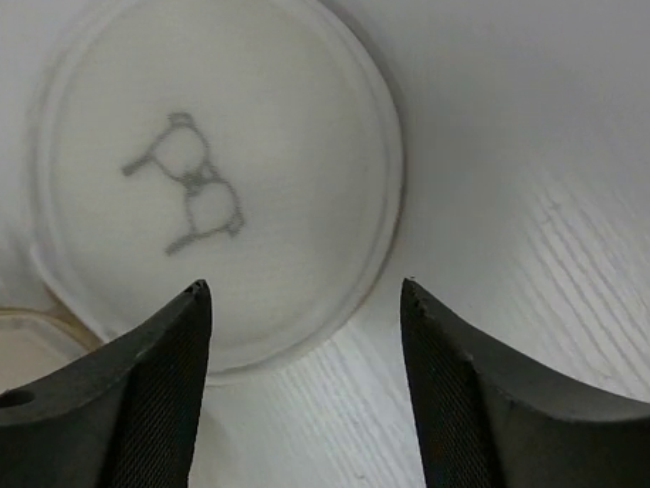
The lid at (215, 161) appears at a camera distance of 21.4 centimetres.
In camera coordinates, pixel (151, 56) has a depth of 21.8 centimetres.
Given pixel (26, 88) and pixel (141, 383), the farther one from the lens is pixel (26, 88).
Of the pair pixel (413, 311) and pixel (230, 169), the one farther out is pixel (230, 169).
